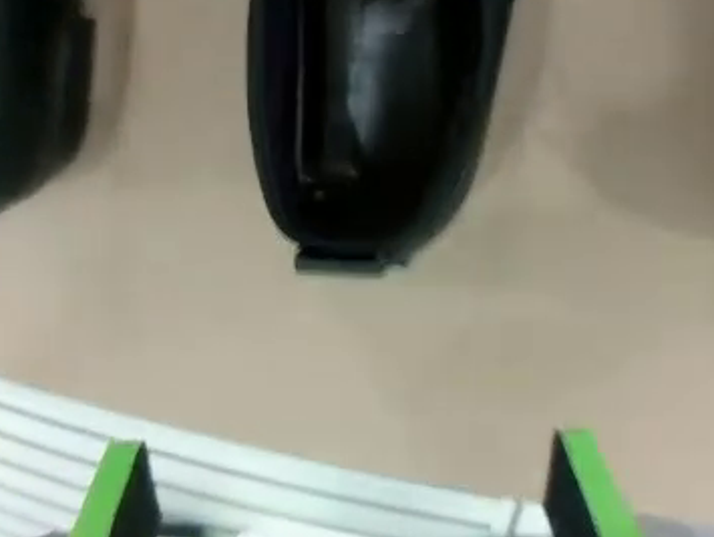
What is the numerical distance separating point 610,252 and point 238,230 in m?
0.151

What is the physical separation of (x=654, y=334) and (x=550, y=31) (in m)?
0.131

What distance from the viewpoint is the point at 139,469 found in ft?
0.416

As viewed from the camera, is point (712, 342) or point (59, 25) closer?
point (59, 25)

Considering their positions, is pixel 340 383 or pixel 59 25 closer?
pixel 59 25

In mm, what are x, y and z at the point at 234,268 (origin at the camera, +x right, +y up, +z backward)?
(-52, 0, -306)

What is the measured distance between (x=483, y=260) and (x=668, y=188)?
0.259ft

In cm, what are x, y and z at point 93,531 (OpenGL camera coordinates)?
(-4.2, -4.3, -10.7)

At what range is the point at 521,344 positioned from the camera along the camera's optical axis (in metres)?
0.298

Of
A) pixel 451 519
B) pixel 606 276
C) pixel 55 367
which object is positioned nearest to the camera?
pixel 606 276

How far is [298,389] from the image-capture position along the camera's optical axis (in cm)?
32.3

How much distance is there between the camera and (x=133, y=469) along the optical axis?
4.88 inches

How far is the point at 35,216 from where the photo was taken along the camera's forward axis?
12.28 inches

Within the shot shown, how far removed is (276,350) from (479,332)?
8.8cm

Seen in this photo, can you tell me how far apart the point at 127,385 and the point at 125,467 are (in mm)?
227

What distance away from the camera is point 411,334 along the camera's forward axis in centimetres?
30.4

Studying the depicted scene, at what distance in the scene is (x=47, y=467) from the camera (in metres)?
0.556

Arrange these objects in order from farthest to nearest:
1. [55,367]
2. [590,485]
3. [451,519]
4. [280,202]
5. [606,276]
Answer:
[451,519] → [55,367] → [606,276] → [280,202] → [590,485]

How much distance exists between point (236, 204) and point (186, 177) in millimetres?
24

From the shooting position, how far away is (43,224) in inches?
12.32

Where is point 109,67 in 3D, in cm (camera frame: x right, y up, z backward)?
(-10.2, 8.2, -28.1)

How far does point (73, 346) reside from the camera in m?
0.336
